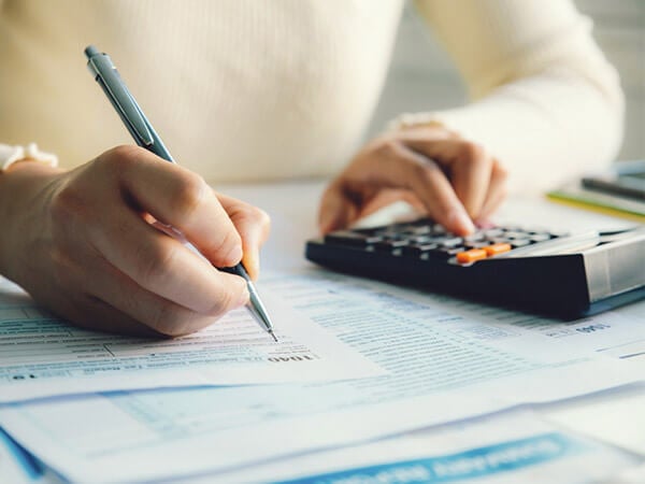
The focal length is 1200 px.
The span of the pen @ 158,148 along its longest direction is 0.132 metres.
From the lens, the pen @ 158,148 is about 0.452 metres away.
